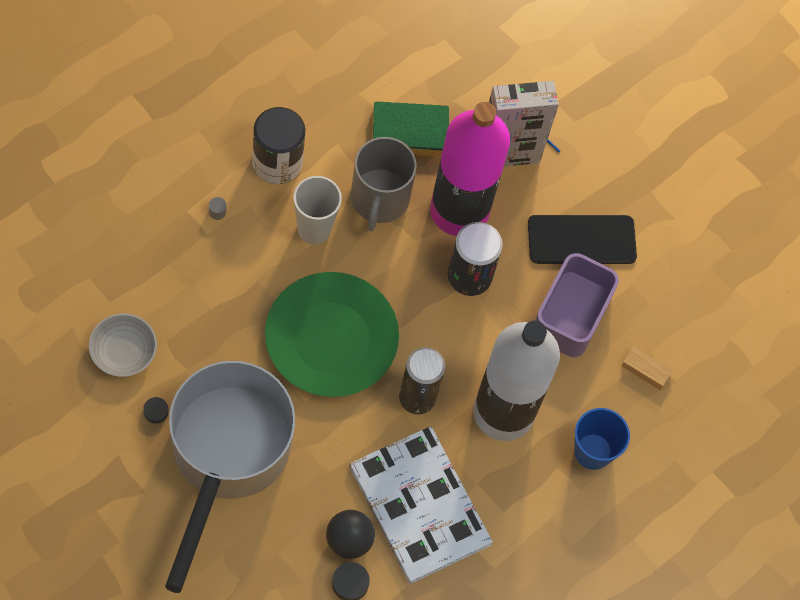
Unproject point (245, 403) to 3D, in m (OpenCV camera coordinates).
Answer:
(-0.217, 0.145, 2.921)

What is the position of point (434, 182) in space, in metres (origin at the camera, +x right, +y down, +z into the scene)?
(0.051, -0.174, 3.080)

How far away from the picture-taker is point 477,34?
10.436ft

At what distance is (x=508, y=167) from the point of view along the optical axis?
122.01 inches

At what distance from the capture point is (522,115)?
9.671 ft

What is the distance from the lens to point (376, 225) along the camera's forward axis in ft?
9.99

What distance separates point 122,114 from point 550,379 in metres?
0.79

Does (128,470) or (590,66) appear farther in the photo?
(590,66)

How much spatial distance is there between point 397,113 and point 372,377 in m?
0.41

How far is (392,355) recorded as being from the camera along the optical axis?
294.8 cm

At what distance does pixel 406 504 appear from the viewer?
287.1cm

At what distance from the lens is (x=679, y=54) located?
3.20 metres

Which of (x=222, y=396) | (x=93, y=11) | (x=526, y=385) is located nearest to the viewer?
(x=526, y=385)

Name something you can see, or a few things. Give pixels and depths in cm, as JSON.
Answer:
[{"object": "cap", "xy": [155, 410], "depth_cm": 289.7}, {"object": "plate", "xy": [332, 334], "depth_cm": 297.1}]

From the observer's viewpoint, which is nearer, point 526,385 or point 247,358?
point 526,385

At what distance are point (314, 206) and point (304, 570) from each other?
533mm

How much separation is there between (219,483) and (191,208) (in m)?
0.46

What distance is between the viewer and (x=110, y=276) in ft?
9.78
